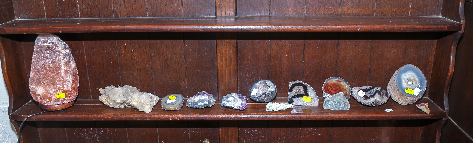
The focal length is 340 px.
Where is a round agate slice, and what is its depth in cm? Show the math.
Position in the image: (410, 80)
Opposite edges: (401, 67), (419, 94)
Apparent size = √((419 − 401)² + (94 − 67)²) = 32 px
Physical size ≈ 10.7 cm
Distance = focal length × physical size / apparent size = 340 × 10.7 / 32 = 113.7 cm
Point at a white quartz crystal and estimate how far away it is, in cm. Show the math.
Position in the image: (128, 98)
Opposite edges: (100, 92), (157, 102)
Apparent size = √((157 − 100)² + (102 − 92)²) = 58 px
Physical size ≈ 19.2 cm
Distance = focal length × physical size / apparent size = 340 × 19.2 / 58 = 112.6 cm
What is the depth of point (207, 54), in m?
1.17
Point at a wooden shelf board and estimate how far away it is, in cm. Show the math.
Position in the image: (235, 114)
Opposite edges: (13, 114), (444, 114)
Apparent size = 444 − 13 = 431 px
Physical size ≈ 139.3 cm
Distance = focal length × physical size / apparent size = 340 × 139.3 / 431 = 109.9 cm
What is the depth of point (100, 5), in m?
1.12
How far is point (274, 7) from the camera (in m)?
1.12
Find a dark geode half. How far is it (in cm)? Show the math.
Position in the image: (370, 95)
Opposite edges: (351, 92), (389, 97)
Apparent size = √((389 − 351)² + (97 − 92)²) = 38 px
Physical size ≈ 12.7 cm
Distance = focal length × physical size / apparent size = 340 × 12.7 / 38 = 113.6 cm
